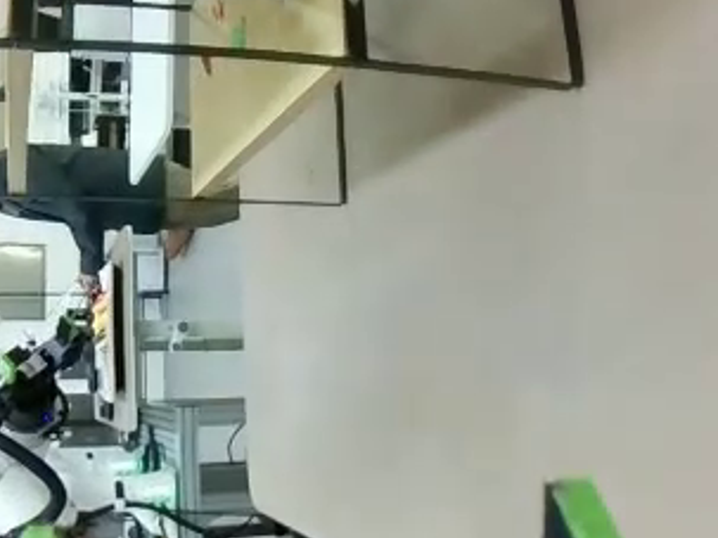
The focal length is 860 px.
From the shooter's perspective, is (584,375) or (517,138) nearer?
(584,375)

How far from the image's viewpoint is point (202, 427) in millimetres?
2790

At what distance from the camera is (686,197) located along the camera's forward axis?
43.9 cm

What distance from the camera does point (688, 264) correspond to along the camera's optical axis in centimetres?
44.0

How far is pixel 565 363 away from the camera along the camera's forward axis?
54.2cm

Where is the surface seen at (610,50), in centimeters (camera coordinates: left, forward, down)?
(-15.5, 49.4, -13.2)

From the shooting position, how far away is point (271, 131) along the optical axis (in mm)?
602

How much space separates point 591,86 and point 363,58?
5.97 inches

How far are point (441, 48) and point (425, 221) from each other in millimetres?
147

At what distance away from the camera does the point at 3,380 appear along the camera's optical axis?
3.301 ft

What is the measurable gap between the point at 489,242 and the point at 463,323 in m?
0.072

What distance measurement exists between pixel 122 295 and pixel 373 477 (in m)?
1.665

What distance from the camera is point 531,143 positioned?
57.3 cm

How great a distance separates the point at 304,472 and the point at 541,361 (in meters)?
0.505

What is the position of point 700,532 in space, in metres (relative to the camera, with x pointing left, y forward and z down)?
(-0.188, 0.425, 0.142)

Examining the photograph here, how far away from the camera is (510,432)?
601 millimetres

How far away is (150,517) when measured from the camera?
237.1 cm

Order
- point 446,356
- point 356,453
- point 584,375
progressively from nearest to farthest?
point 584,375
point 446,356
point 356,453

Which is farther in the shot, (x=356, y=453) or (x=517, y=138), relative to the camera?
(x=356, y=453)

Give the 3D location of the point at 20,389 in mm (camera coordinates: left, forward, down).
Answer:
(424, 1006, 154)

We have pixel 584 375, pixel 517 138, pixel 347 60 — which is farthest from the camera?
pixel 517 138

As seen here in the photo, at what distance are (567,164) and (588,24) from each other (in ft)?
0.299

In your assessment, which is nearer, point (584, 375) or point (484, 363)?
point (584, 375)
